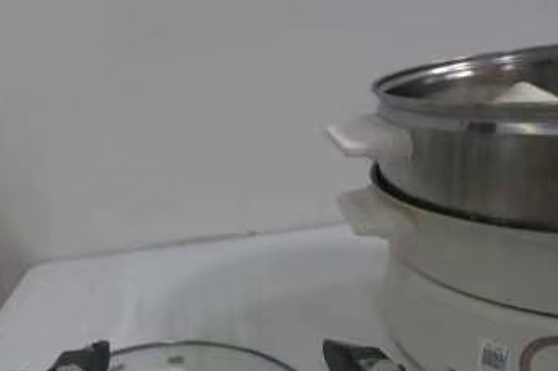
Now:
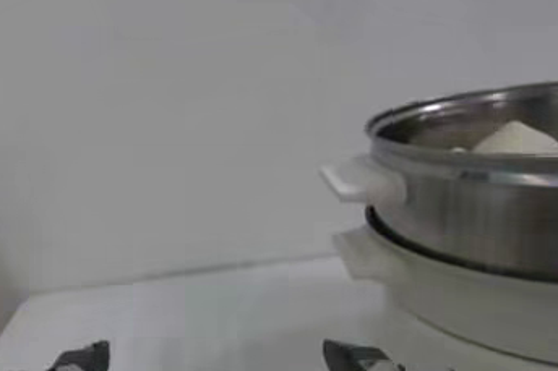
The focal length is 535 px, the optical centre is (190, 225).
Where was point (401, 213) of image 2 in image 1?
[407, 167]
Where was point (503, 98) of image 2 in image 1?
[513, 60]
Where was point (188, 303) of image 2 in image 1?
[193, 270]
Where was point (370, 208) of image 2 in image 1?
[376, 166]
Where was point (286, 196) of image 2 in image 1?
[291, 165]
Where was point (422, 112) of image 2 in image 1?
[430, 74]
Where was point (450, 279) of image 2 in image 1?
[454, 233]
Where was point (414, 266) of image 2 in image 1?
[418, 222]
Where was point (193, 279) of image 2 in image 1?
[198, 247]
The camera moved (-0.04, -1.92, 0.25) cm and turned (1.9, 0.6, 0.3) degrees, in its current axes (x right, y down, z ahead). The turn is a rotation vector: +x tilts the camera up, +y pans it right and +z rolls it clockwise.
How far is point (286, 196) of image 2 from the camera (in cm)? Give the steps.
Match in image 1: (291, 165)
Lens distortion: small
Without the rotation = (291, 165) rotated by (-1.9, -0.6, -0.3) degrees = (285, 182)
Shift in y = 182 − 196 = -14 px
Pixels from centre = 182 − 225 = -43 px
Depth = (focal length × move down − pixels from centre × move ahead) ÷ shift = (535 × (-1.92) − (-43) × 0.25) ÷ (-14) = (-1027.2 − (-10.75)) ÷ (-14) = -1016.45 ÷ (-14) = 72.6 cm
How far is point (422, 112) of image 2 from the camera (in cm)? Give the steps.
Match in image 1: (430, 74)
Lens distortion: small
Without the rotation = (430, 74) rotated by (-1.9, -0.6, -0.3) degrees = (421, 92)
Shift in y = 92 − 112 = -20 px
Pixels from centre = 92 − 225 = -133 px
Depth = (focal length × move down − pixels from centre × move ahead) ÷ shift = (535 × (-1.92) − (-133) × 0.25) ÷ (-20) = (-1027.2 − (-33.25)) ÷ (-20) = -993.95 ÷ (-20) = 49.7 cm
